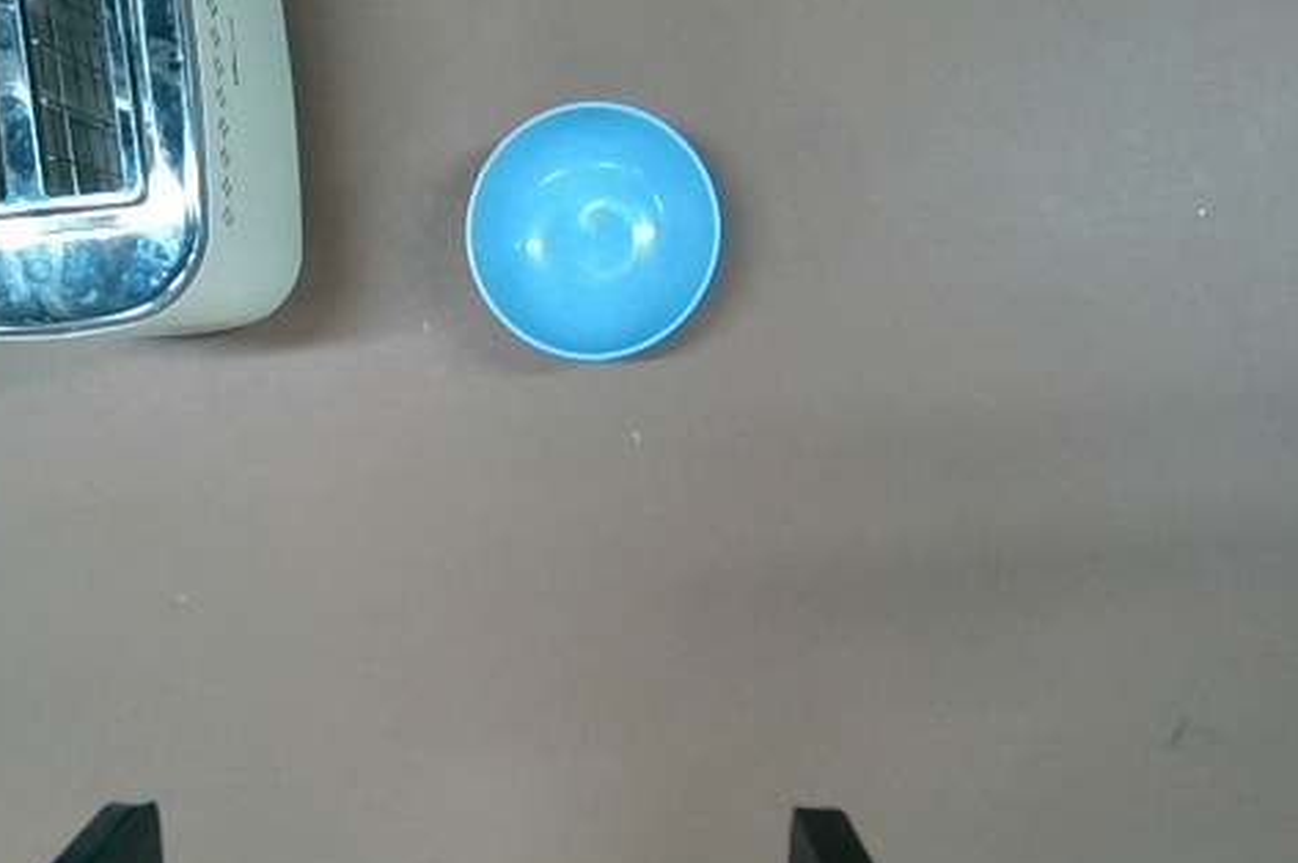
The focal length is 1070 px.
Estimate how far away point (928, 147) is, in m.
0.601
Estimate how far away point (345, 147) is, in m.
0.621
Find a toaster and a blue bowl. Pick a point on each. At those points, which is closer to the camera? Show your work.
Toaster: at (39, 61), depth ≈ 46.6 cm
Blue bowl: at (589, 229), depth ≈ 60.8 cm
Depths: 46.6 < 60.8
Closer: toaster
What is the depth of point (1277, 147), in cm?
58.9
